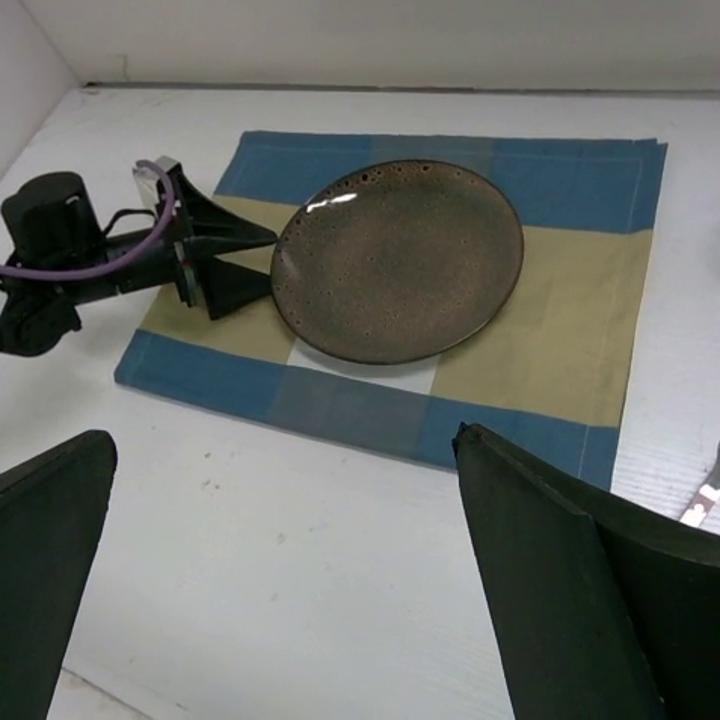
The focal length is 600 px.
Does a 41 centimeters opening suffice to grasp the plate across its width? Yes or no? yes
Order the placemat and the plate by distance to the camera: which is closest? Reply in plain English. The placemat is nearer.
